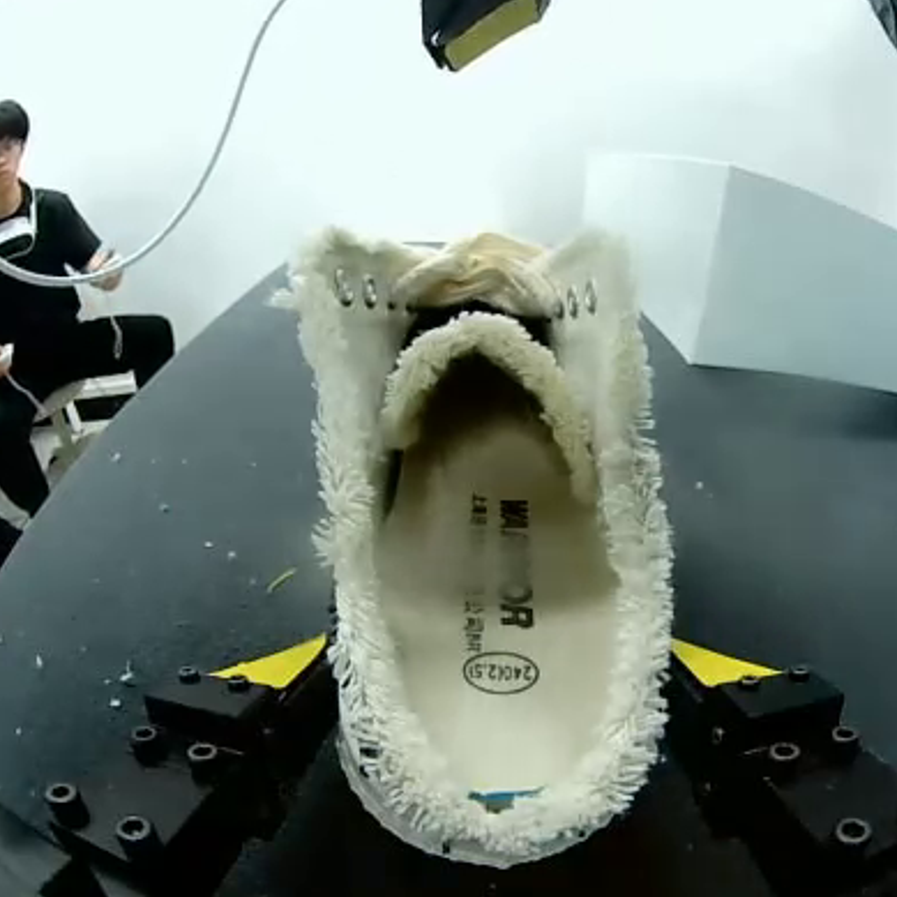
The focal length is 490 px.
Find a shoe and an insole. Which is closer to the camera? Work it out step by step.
Shoe: at (503, 722), depth ≈ 9.3 cm
Insole: at (492, 563), depth ≈ 13.0 cm
Compare the depths: 9.3 < 13.0
Answer: shoe
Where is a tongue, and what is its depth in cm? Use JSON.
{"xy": [492, 337], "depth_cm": 11.9}
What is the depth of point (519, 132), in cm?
114.6
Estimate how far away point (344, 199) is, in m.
1.227
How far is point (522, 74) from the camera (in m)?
1.036
